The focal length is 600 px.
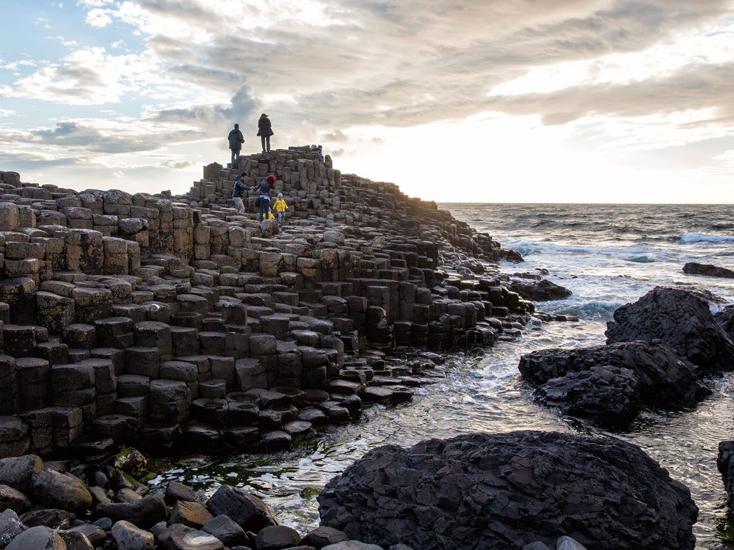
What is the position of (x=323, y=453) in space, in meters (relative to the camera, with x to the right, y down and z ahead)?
(-0.66, 2.71, 9.08)

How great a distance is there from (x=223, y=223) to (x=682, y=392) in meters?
10.5

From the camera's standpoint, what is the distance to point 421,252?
2040cm

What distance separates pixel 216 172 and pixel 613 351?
72.1ft

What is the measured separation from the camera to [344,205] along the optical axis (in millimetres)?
27532

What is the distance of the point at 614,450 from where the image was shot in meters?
6.29

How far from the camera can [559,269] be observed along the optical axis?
110ft

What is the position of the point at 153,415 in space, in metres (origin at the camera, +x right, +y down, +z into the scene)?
(-3.32, 2.18, 9.27)

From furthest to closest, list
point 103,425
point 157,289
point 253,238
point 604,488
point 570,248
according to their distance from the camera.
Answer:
point 570,248 → point 253,238 → point 157,289 → point 103,425 → point 604,488

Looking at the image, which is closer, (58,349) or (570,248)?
(58,349)

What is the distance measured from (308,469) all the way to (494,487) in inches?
139

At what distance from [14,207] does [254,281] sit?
16.4 ft

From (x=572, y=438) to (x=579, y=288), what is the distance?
2116 centimetres

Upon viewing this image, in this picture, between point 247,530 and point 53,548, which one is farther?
point 247,530

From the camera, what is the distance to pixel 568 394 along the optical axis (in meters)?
11.0

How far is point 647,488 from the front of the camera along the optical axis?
596 centimetres

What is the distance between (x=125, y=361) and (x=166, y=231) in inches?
162

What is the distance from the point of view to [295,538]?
596 centimetres

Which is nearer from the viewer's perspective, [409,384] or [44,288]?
[44,288]

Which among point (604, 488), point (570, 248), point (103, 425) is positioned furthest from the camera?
point (570, 248)

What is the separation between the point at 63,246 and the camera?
10.6m

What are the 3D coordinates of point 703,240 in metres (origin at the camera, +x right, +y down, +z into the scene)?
(27.72, -2.82, 50.01)

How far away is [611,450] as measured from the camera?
626 cm
